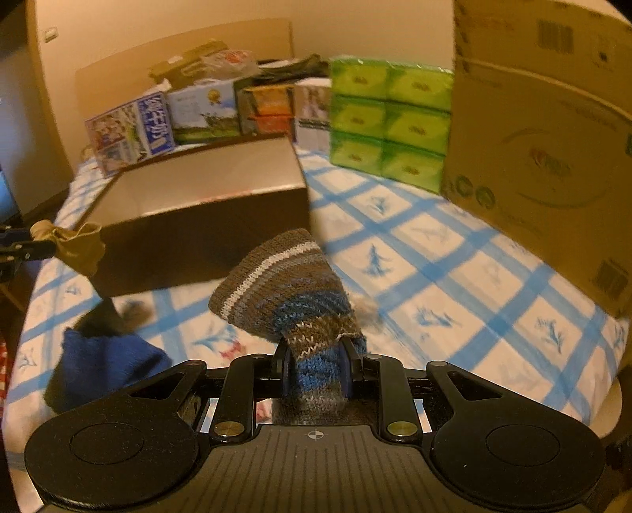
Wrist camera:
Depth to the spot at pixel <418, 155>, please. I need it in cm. Looks like 50.6cm.
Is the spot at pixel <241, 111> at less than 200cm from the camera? yep
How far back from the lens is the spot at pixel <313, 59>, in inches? That's 50.1in.
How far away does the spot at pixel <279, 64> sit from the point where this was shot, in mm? 1268mm, roughly.
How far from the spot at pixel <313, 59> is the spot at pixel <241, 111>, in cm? roughly 83.3cm
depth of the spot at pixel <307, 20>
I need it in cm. That's 123.9cm.
